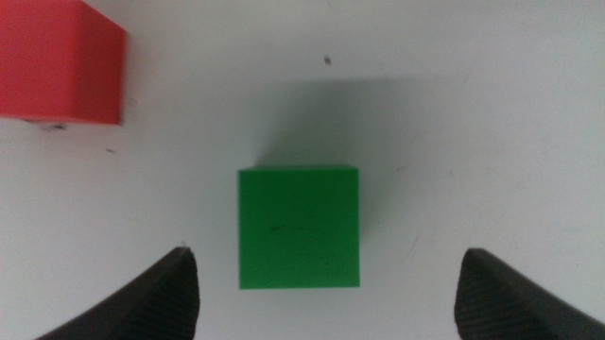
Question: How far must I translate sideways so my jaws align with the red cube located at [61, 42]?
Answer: Left by 3.8 in

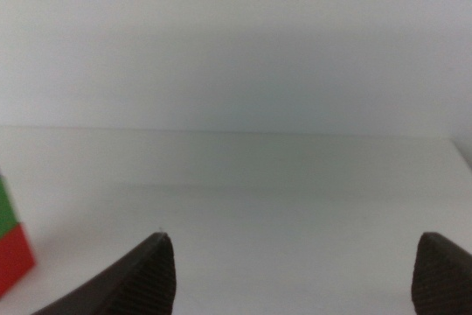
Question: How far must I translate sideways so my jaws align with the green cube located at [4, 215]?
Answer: Left by 9.7 in

